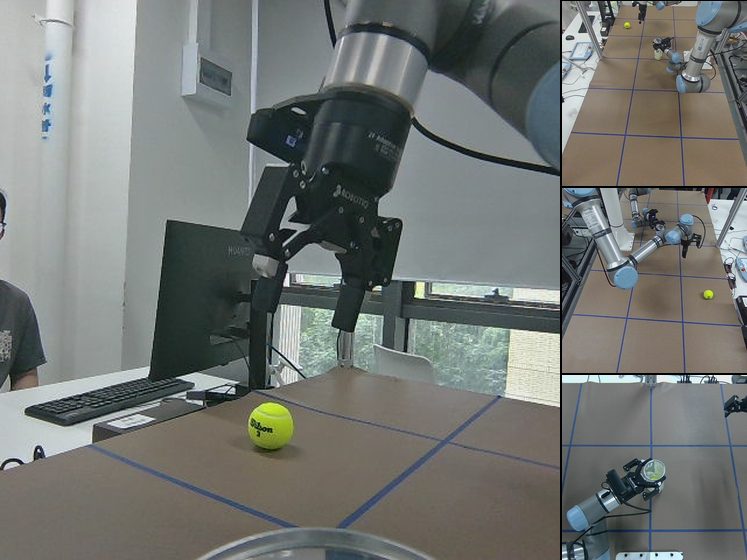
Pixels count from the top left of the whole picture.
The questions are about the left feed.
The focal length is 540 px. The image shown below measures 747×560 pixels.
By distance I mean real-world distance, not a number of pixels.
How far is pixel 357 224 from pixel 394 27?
13.8 cm

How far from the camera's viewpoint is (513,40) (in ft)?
1.26

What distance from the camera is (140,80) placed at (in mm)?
2372

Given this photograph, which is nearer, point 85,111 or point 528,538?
point 528,538

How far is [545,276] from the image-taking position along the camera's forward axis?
232.1 cm

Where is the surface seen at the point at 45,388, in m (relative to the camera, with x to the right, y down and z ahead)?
(-0.627, 0.293, 1.449)

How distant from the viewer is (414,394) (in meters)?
1.18

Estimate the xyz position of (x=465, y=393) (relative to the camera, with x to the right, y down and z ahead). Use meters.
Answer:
(0.417, 0.255, 1.215)

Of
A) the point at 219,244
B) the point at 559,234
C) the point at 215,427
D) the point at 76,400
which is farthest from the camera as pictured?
the point at 559,234

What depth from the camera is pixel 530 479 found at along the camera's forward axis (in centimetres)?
75.3

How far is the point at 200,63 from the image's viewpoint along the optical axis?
8.498 feet

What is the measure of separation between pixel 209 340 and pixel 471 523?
70.7 cm

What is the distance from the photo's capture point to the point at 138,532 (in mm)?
550

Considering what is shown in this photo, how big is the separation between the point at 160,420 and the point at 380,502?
505mm

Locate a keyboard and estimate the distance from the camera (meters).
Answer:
(106, 398), 1.333 meters

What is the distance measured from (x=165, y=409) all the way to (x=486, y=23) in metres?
0.91

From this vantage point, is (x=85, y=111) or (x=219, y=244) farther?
(x=85, y=111)

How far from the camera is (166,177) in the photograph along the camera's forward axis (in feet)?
8.34
